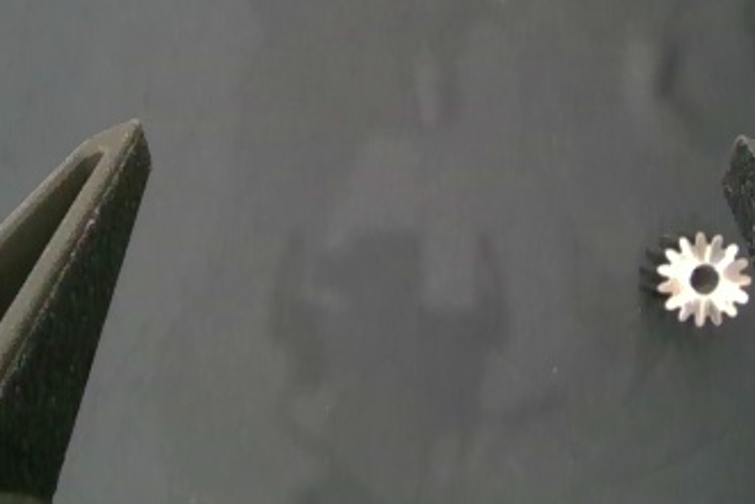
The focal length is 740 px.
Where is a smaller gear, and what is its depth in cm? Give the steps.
Location: (703, 277)
Opposite edges: (694, 238), (710, 321)
Apparent size = √((710 - 694)² + (321 - 238)²) = 85 px
True size ≈ 4.7 cm
Distance = focal length × true size / apparent size = 740 × 4.7 / 85 = 40.9 cm
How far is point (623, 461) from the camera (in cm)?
42.5
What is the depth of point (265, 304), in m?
0.432
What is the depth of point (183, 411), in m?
0.430
